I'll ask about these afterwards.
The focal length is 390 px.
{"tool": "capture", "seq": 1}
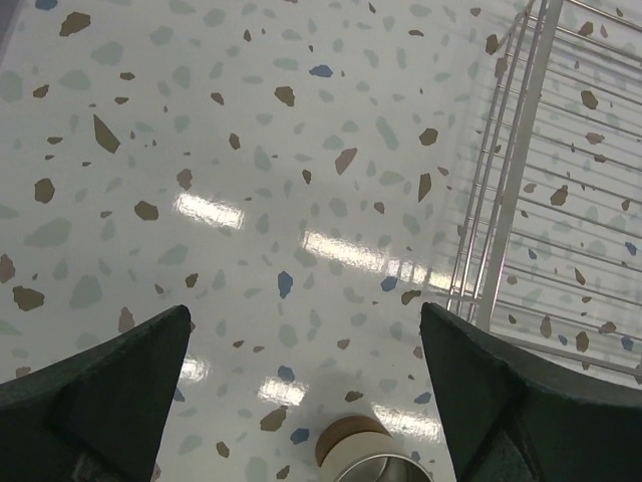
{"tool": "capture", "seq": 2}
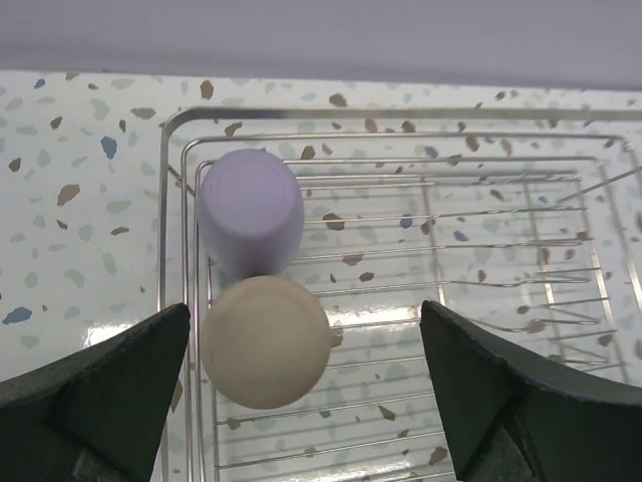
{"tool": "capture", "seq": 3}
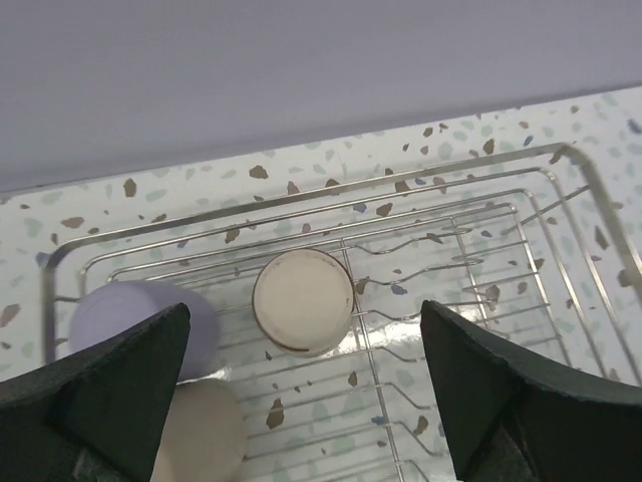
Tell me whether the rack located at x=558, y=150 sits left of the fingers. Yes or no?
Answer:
No
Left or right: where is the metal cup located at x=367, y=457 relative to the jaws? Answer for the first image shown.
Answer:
right
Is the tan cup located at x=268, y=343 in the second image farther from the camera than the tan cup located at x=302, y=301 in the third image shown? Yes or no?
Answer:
No
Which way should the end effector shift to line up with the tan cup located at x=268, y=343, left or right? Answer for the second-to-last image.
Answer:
left
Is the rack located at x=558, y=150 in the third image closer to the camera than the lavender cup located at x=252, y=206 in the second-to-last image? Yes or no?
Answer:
No
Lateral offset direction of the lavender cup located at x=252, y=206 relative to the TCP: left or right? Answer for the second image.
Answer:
left
